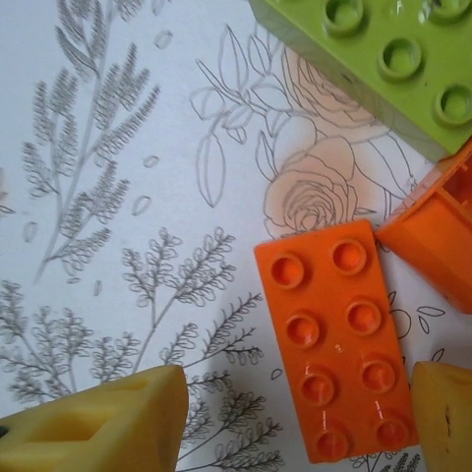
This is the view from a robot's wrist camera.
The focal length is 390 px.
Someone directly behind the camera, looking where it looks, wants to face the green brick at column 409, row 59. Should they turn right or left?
Right
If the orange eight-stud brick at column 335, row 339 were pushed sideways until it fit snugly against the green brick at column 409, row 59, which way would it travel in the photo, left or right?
Right
